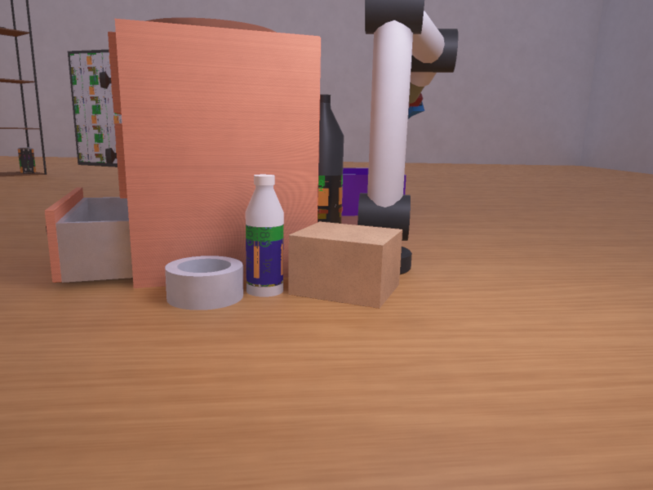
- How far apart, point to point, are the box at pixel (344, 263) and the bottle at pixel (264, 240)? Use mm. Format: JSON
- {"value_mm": 120}
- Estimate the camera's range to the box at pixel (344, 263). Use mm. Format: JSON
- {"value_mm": 690}
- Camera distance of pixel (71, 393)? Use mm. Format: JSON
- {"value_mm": 452}
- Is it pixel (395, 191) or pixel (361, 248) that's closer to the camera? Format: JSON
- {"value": "pixel (361, 248)"}
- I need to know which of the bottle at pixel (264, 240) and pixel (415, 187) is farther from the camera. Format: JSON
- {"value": "pixel (415, 187)"}
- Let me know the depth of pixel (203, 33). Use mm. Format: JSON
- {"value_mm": 698}
